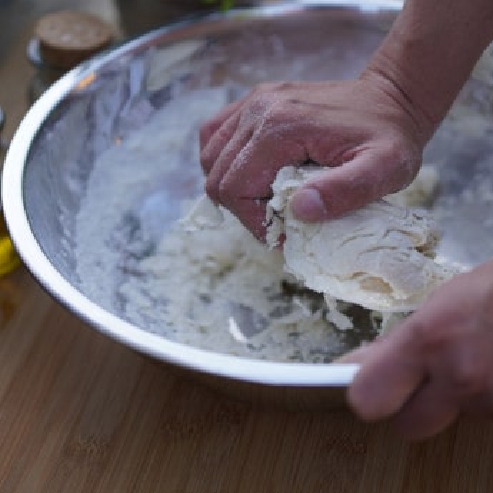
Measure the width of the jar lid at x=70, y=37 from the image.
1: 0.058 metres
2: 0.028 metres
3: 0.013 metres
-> 1
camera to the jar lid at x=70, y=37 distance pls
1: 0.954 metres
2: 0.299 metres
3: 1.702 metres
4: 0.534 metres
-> 1
